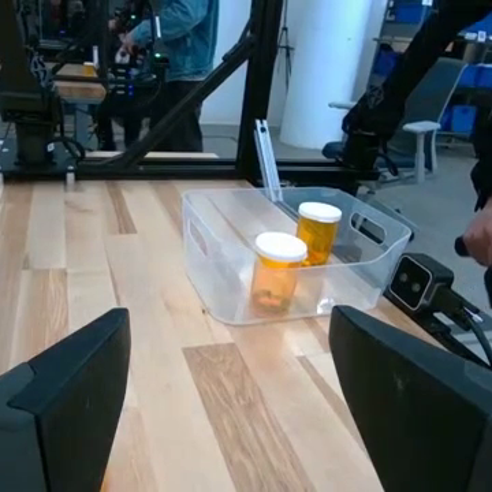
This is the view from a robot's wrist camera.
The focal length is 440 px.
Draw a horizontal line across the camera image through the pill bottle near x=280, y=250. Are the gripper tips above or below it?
below
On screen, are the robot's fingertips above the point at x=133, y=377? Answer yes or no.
yes
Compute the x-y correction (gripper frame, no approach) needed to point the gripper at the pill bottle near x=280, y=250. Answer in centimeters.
right by 6.4 centimetres, down by 7.6 centimetres
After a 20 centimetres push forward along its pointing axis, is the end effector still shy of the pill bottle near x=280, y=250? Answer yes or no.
yes
